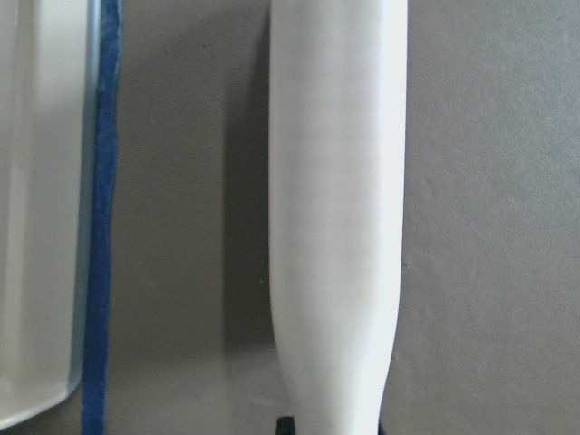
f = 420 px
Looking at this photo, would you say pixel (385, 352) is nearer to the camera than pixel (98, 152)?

yes

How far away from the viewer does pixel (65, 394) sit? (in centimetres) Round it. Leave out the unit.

18

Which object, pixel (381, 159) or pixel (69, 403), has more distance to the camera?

pixel (69, 403)

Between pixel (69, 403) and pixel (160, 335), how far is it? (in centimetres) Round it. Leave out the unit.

5

